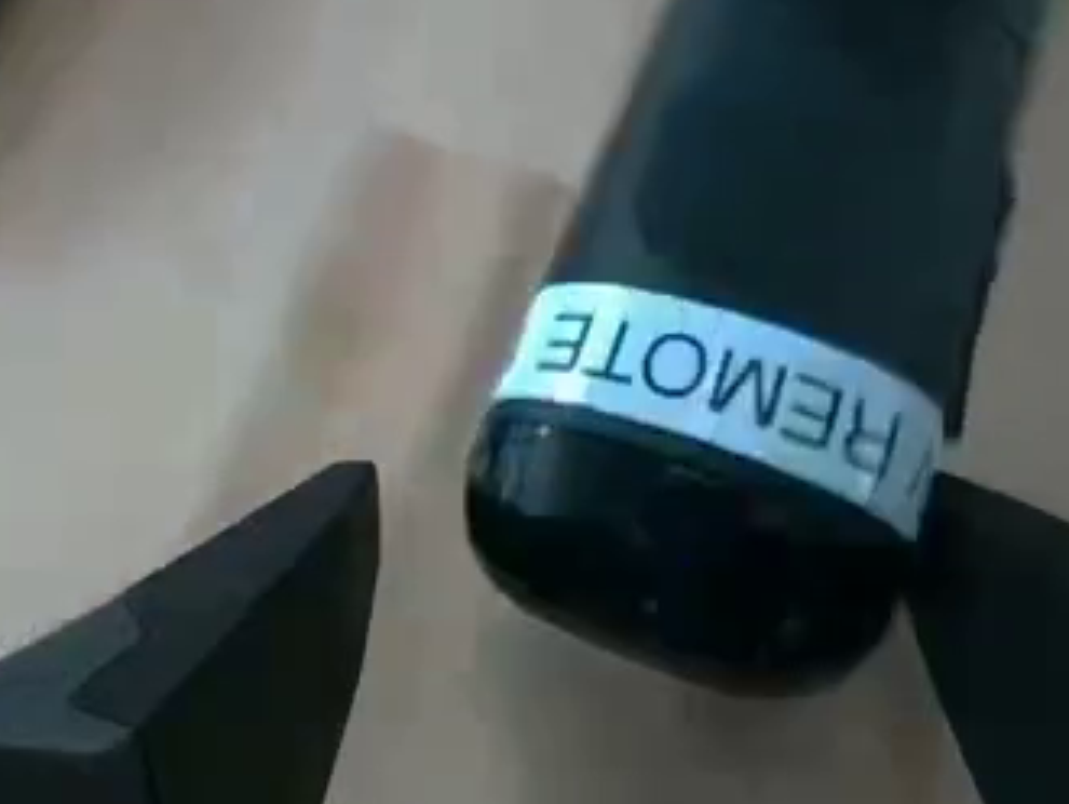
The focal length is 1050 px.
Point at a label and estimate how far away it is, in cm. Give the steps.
Location: (639, 354)
Endpoints: (525, 326), (934, 462)
Apparent size = √((934 - 525)² + (462 - 326)²) = 431 px
Physical size ≈ 4.0 cm
Distance from the camera = focal length · physical size / apparent size = 1050 · 4.0 / 431 = 9.7 cm
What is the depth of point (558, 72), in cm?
14.0
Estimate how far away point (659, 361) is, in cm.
9.4
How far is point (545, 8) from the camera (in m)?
0.143
